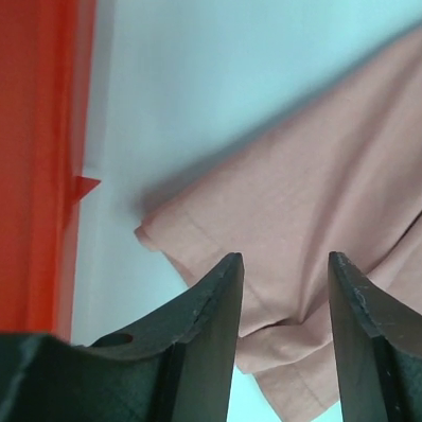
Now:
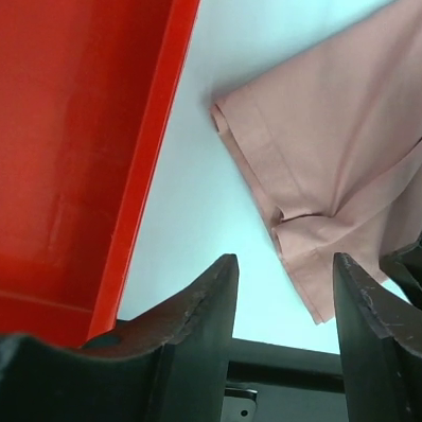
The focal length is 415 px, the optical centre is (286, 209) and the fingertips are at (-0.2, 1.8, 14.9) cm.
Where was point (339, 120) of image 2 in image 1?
[300, 219]
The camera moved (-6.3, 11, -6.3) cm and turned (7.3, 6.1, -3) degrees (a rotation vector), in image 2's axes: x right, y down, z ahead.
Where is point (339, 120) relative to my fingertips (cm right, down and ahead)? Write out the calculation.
In image 1: (300, 219)
Lens distortion: small
With the camera's turn undone = (300, 219) rotated by (-7.3, -6.1, 3) degrees = (254, 272)
Disparity in y = 272 - 120 = 152 px
Pixels from centre = 272 - 209 = 63 px
Depth = (focal length * move down - pixels from centre * move ahead) / disparity = (415 * 11 - 63 * (-6.3)) / 152 = (4565 - (-396.9)) / 152 = 4961.9 / 152 = 32.6 cm
Right of the camera = (x - centre x) * depth / focal length = (339 - 286) * 32.6 / 415 = 4.2 cm
Down from the camera = (y - centre y) * depth / focal length = (120 - 209) * 32.6 / 415 = -7.0 cm
Offset = (right, down, depth) - fingertips = (4.2, -7.0, 32.6) - (-0.2, 1.8, 14.9) = (4.4, -8.8, 17.7) cm
If I closed now, would that point be between the fingertips? no
